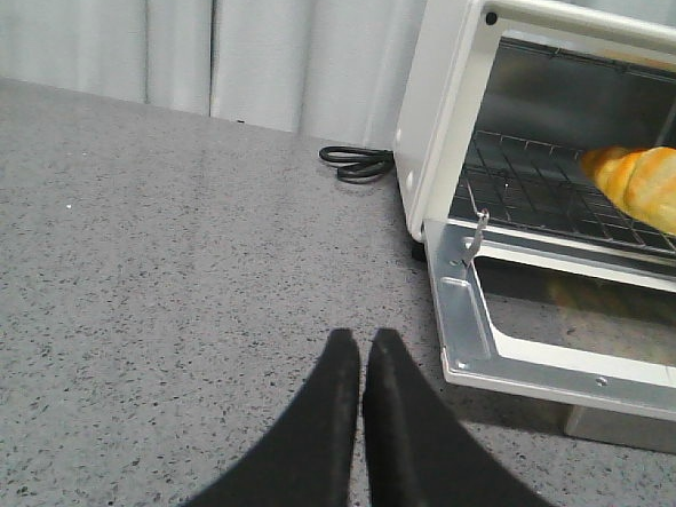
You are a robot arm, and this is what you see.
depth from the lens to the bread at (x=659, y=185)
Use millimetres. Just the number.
392

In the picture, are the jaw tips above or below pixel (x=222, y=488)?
above

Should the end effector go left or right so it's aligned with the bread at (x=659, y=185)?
right

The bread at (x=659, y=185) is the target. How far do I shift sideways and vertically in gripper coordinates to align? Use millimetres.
206 to the right, 50 down

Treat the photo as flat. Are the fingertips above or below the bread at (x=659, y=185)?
below

